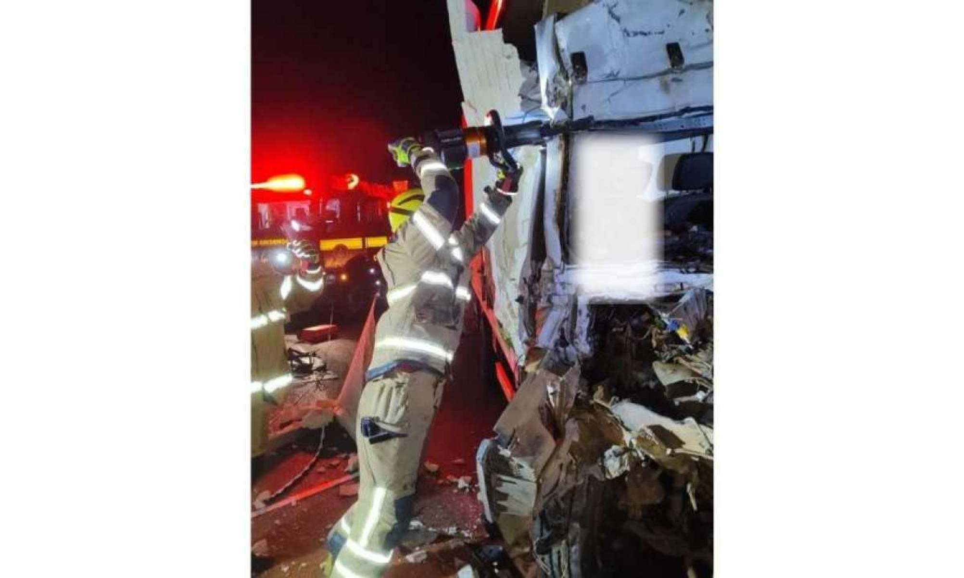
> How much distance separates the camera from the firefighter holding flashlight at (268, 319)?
Approximately 353.6cm.
